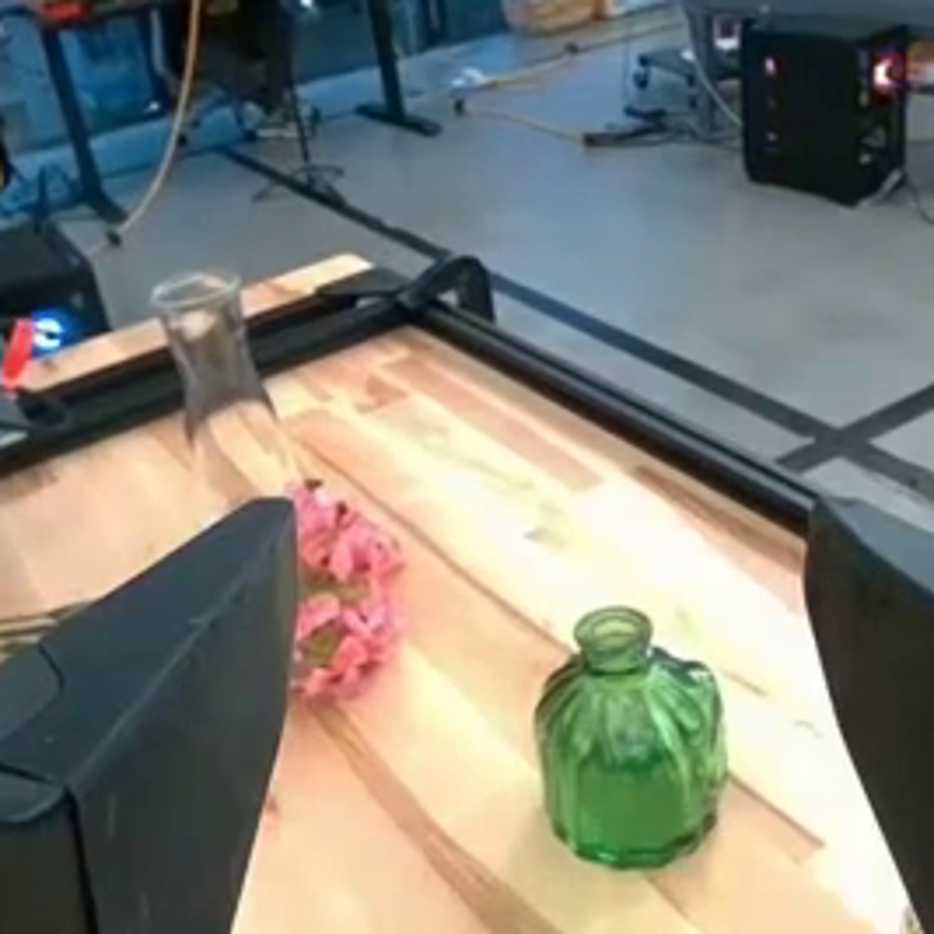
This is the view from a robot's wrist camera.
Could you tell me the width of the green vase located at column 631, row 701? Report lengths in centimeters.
6.0 centimeters.
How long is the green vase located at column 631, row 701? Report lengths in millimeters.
88 millimeters.
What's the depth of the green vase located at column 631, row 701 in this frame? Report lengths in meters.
0.376 meters.
